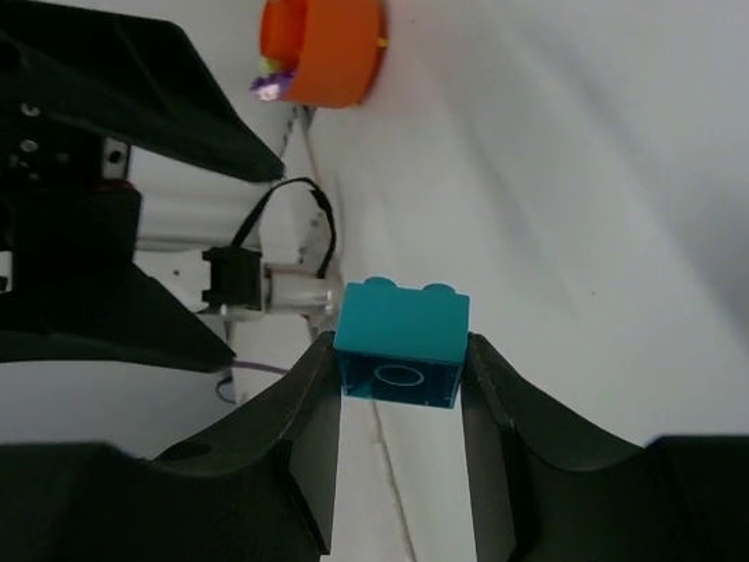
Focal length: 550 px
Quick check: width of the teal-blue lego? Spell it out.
Three centimetres.
